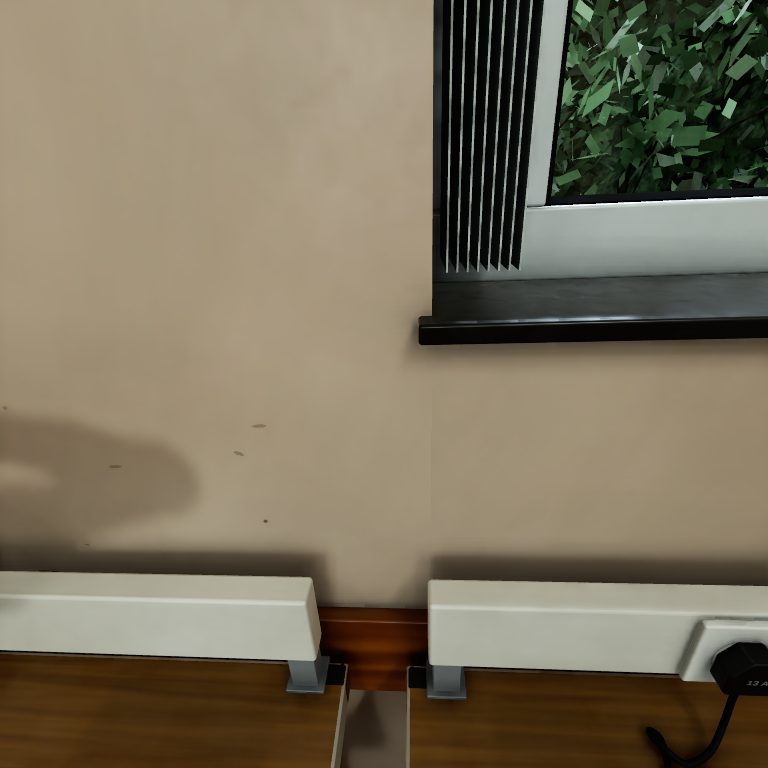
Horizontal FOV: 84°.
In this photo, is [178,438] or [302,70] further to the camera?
[178,438]

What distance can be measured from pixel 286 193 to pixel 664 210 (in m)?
0.371

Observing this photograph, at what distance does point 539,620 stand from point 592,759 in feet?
0.507

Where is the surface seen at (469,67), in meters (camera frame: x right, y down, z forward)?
(0.064, -0.237, 0.316)

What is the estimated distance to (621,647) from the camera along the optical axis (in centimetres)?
41.3

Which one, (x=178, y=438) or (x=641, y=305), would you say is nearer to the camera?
(x=641, y=305)

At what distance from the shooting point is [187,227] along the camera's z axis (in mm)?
337

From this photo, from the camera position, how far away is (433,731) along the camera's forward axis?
442mm

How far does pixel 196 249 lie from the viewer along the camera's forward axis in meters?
0.344

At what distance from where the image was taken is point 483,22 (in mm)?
302

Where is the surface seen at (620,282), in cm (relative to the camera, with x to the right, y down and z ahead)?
(24.2, -10.4, 43.1)

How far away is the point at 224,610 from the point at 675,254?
1.936ft

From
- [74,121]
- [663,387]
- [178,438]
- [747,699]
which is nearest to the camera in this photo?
[74,121]

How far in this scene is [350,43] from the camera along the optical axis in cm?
27.9

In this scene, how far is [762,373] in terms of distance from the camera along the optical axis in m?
0.361

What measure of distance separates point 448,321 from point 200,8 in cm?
26.8

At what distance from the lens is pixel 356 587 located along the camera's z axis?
508 millimetres

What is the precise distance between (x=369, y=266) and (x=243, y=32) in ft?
0.563

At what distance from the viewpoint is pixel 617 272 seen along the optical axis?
0.451 metres

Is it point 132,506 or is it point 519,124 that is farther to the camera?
point 132,506

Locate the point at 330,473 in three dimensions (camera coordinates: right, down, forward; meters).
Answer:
(-0.055, 0.092, 0.435)

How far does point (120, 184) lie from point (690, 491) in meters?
0.578

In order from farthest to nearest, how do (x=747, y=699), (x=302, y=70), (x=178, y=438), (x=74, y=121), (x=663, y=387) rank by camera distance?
(x=747, y=699) > (x=178, y=438) > (x=663, y=387) > (x=74, y=121) > (x=302, y=70)
